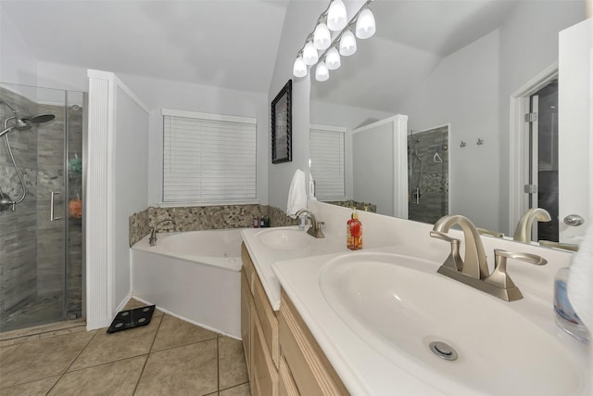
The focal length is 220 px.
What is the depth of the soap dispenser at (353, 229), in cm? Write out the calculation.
Edges: (354, 209), (354, 250)
True size ~ 19.3 cm
Apparent size = 250 - 209 = 41 px
Depth = focal length * true size / apparent size = 220 * 19.3 / 41 = 103.6 cm
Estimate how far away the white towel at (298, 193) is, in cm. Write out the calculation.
Edges: (300, 169), (295, 217)
True size ~ 36.6 cm
Apparent size = sqrt((300 - 295)**2 + (217 - 169)**2) = 48 px
Depth = focal length * true size / apparent size = 220 * 36.6 / 48 = 167.8 cm
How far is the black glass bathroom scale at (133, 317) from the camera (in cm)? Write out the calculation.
Edges: (107, 332), (155, 305)
True size ~ 43.5 cm
Apparent size = sqrt((155 - 107)**2 + (332 - 305)**2) = 55 px
Depth = focal length * true size / apparent size = 220 * 43.5 / 55 = 174.0 cm
